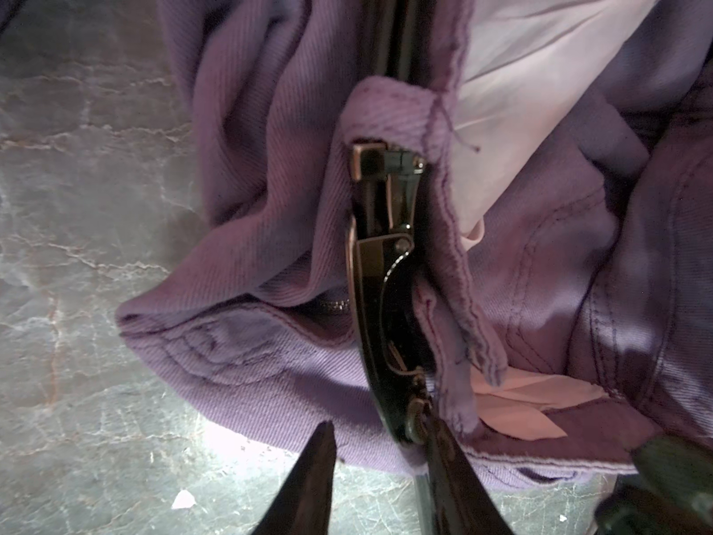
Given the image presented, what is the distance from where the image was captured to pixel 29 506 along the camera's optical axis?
0.137 metres

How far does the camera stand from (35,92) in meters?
0.118

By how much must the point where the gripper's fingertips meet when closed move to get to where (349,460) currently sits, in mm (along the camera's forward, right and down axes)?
(36, -11, 29)

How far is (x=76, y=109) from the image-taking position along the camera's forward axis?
12.0cm

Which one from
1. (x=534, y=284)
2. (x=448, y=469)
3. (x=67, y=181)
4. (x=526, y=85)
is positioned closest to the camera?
(x=448, y=469)

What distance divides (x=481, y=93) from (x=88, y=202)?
0.497 feet

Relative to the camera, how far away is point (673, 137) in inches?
5.25

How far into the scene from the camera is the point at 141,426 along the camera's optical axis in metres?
0.139

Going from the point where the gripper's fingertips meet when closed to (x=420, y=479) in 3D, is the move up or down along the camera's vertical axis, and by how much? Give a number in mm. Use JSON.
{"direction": "down", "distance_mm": 58}

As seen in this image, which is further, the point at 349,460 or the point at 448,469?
the point at 349,460

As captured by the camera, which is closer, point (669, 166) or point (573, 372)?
point (669, 166)

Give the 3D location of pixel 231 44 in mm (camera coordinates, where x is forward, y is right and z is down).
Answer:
(90, -36, -61)

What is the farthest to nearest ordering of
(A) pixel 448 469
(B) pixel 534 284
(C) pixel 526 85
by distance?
(B) pixel 534 284, (C) pixel 526 85, (A) pixel 448 469

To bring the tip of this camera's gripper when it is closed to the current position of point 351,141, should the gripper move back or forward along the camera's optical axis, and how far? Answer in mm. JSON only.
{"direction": "back", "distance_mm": 22}

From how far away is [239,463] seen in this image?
0.483 ft

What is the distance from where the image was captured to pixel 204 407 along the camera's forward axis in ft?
0.404

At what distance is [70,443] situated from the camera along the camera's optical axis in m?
0.136

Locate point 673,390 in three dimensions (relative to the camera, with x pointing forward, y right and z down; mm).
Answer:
(135, 156, 57)

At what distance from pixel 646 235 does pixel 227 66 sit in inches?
7.57

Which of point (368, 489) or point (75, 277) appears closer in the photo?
point (75, 277)

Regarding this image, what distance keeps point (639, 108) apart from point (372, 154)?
161 mm

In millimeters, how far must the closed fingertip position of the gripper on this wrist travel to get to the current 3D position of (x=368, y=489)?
87

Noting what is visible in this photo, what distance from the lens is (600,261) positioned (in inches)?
6.08

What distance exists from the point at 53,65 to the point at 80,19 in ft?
0.060

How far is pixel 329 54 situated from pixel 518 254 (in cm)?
11.7

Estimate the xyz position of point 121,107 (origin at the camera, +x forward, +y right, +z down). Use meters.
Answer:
(0.121, -0.089, -0.057)

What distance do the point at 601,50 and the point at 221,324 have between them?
160 millimetres
